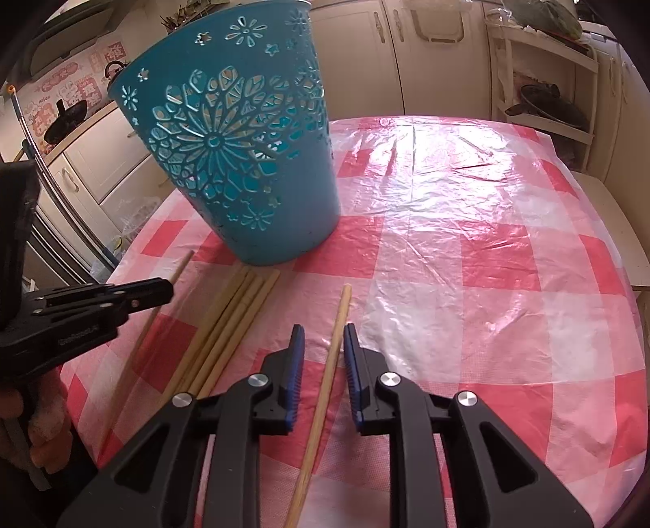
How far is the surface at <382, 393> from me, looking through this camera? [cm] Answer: 8 cm
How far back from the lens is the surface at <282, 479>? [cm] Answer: 9 cm
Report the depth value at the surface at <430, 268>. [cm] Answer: 15 cm
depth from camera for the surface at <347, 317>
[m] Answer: 0.14 m
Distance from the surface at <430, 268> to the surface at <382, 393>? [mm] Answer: 95 mm
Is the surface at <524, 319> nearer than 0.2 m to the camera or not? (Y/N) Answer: Y
